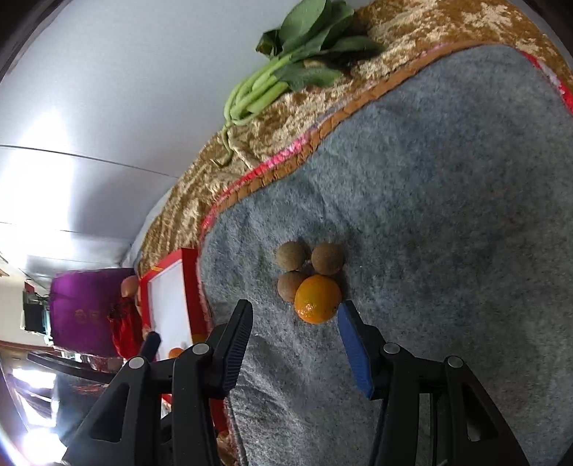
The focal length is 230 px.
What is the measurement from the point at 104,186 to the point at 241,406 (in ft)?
1.49

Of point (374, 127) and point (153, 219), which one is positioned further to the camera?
point (153, 219)

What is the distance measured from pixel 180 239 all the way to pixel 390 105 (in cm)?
32.9

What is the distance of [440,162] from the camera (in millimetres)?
103

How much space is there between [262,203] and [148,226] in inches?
15.86

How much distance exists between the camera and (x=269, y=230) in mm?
192

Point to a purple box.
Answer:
(87, 310)

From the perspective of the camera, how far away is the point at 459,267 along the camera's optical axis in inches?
3.82

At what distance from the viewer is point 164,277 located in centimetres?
37.5

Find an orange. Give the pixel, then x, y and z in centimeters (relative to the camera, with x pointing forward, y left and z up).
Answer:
[317, 299], at (13.9, -2.0, -4.3)

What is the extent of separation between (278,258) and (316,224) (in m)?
0.04

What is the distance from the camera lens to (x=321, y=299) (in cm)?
13.9

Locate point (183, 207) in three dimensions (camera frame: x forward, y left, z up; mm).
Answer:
(330, 162, 42)

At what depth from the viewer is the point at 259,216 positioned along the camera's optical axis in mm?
197

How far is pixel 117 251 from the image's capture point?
668 mm

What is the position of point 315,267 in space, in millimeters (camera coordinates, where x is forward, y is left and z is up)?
(151, -20, -23)

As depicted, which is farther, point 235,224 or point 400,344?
point 235,224

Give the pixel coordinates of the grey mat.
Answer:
(452, 215)

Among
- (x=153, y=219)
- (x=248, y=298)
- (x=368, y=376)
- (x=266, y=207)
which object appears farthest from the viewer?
(x=153, y=219)

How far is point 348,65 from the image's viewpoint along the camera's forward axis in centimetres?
16.4
